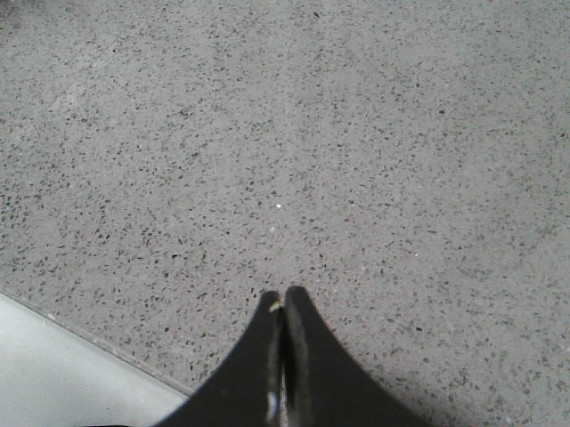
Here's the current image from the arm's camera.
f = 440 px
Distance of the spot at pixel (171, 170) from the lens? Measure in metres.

0.268 metres

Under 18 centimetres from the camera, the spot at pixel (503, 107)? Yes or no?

no

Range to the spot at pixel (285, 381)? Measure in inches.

3.9 inches

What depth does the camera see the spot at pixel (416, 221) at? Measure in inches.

9.7 inches

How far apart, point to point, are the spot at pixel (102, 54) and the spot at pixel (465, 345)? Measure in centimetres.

30.0 centimetres

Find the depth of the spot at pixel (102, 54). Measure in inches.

12.6 inches

